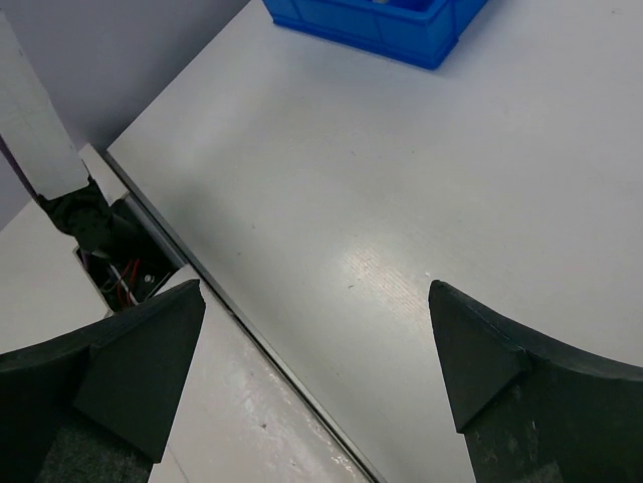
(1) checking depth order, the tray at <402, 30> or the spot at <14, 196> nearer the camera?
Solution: The tray at <402, 30>
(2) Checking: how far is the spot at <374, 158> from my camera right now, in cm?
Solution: 49.1cm
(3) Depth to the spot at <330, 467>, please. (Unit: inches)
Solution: 14.4in
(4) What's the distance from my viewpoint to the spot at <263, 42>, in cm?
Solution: 67.4cm
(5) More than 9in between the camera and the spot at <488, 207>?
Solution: Yes
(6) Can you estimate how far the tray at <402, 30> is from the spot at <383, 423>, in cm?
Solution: 44.8cm
